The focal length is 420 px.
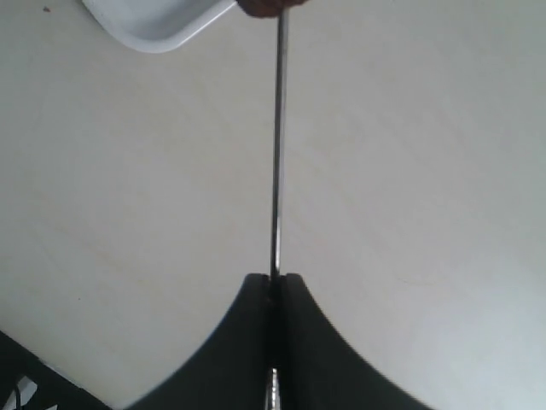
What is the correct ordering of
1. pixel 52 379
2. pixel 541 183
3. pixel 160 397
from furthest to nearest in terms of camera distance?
pixel 541 183 → pixel 52 379 → pixel 160 397

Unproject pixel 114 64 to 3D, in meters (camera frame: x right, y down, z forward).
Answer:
(-0.092, -0.073, 0.249)

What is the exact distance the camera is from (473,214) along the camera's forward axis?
29.5 cm

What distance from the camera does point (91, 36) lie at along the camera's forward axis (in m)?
0.24

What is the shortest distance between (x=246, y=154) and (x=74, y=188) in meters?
0.11

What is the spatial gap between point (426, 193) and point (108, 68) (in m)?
0.22

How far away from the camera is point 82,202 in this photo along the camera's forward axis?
258 mm

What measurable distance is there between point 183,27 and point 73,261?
0.16 metres

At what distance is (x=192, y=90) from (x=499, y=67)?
0.20 meters

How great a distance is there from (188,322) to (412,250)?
0.16 meters

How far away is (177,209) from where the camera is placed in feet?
0.87

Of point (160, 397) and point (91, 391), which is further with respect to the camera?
point (91, 391)

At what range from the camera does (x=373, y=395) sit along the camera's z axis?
2.53 inches

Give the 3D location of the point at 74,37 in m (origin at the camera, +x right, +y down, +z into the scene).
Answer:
(-0.113, -0.087, 0.244)

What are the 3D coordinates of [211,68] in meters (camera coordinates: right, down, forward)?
(-0.037, -0.073, 0.256)

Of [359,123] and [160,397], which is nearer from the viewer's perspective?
[160,397]

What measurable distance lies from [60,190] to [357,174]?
18.6 centimetres

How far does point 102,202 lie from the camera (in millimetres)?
260

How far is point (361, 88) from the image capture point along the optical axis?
10.67 inches

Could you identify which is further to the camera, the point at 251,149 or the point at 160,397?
the point at 251,149

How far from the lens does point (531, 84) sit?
28.7cm

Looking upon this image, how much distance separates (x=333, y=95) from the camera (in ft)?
0.88

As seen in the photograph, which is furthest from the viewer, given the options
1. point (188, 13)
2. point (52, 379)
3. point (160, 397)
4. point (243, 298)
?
point (52, 379)
